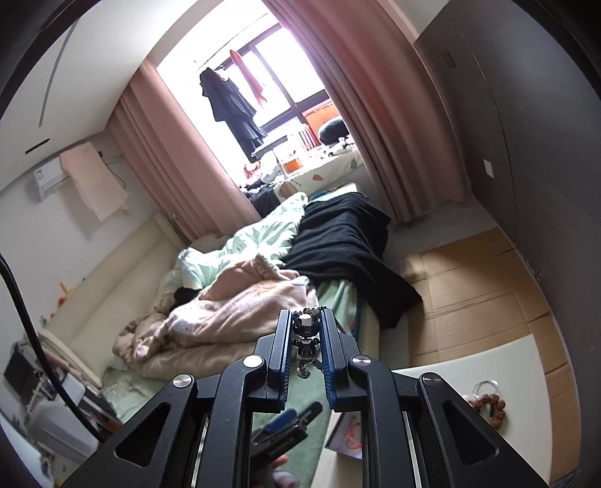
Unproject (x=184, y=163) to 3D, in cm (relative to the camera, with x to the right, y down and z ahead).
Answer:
(-100.7, -79.6, 165.1)

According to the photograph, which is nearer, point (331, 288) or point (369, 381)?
point (369, 381)

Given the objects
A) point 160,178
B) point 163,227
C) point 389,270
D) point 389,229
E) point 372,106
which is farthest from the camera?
point 163,227

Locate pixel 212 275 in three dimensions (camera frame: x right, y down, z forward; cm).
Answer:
(-50.4, 9.4, 120.0)

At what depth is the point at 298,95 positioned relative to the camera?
6.790ft

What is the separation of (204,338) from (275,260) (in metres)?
0.394

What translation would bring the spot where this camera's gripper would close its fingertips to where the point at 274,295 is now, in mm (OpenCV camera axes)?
(-89, 72, 544)

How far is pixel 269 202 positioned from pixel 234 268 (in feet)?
3.663

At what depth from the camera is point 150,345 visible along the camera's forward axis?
2.980 ft

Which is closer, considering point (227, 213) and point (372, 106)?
point (372, 106)

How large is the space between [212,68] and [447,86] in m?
2.046

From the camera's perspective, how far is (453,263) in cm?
105.7

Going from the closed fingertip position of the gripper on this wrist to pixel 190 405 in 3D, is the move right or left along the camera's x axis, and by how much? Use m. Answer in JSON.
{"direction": "left", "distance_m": 0.037}

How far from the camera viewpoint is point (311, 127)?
2063 millimetres

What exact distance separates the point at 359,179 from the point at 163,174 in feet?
5.582

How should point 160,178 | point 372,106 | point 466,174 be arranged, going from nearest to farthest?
1. point 372,106
2. point 466,174
3. point 160,178

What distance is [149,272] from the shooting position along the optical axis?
1887 mm

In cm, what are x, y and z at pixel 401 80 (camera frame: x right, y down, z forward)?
(57.4, -104.9, 97.6)

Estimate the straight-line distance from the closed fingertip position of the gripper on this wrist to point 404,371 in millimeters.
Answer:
388

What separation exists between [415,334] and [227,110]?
7.222 feet

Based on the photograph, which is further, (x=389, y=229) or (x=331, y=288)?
(x=389, y=229)

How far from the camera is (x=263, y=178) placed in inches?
88.61

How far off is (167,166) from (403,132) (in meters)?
1.899

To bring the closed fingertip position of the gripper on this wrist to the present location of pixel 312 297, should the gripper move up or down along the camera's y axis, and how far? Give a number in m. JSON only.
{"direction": "down", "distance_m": 0.089}

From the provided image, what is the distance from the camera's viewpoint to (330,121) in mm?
1550

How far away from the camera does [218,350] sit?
0.663 metres

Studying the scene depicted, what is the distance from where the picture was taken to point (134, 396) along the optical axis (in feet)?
3.088
